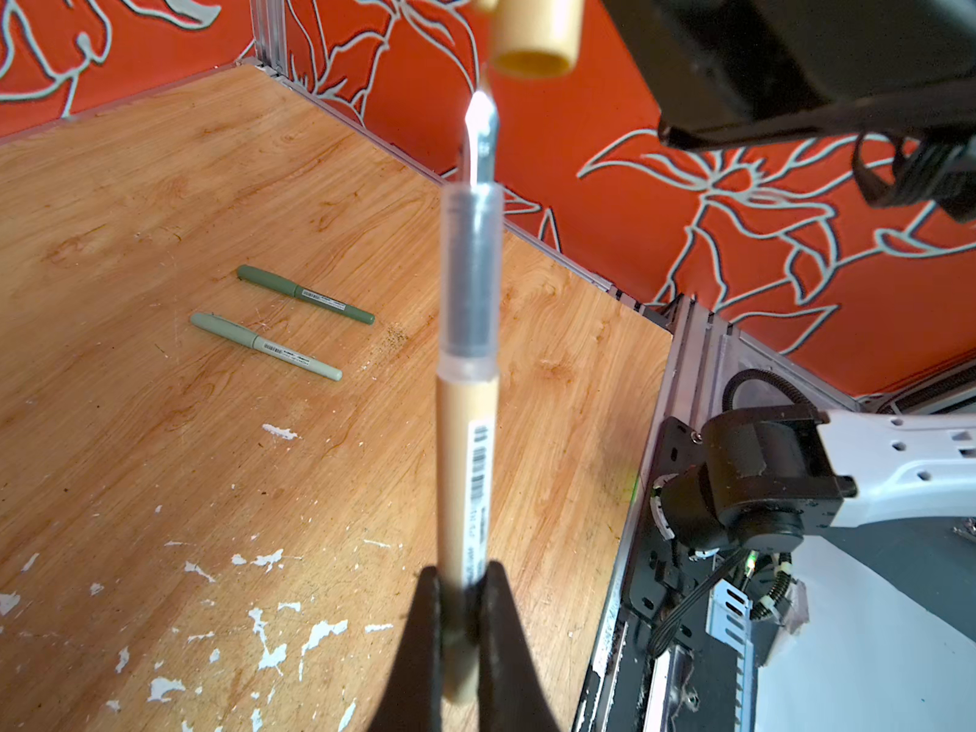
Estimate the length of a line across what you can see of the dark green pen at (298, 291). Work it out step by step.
Real span ≈ 14.1 cm
Edges: (237, 269), (374, 318)
Apparent span = √((374 - 237)² + (318 - 269)²) = 145 px
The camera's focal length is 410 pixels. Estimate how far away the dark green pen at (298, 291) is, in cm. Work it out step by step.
Distance = focal length × real span / apparent span = 410 × 14.1 / 145 = 39.9 cm
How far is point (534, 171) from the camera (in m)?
0.588
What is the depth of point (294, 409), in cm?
35.3
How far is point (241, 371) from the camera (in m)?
0.358
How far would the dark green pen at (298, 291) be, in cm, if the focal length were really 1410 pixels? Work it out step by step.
Distance = focal length × real span / apparent span = 1410 × 14.1 / 145 = 137.1 cm
